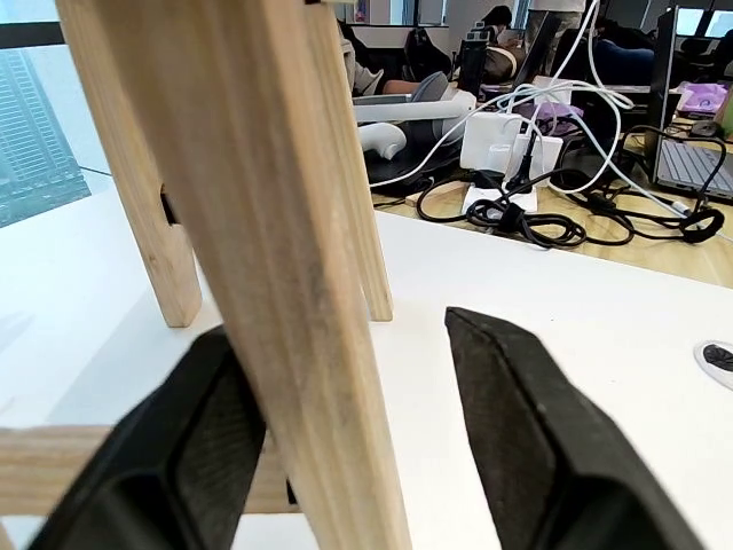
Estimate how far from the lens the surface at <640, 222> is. ~46.0 cm
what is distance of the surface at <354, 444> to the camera ~7.5 cm
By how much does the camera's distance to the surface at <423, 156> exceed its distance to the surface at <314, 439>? ~50.4 cm
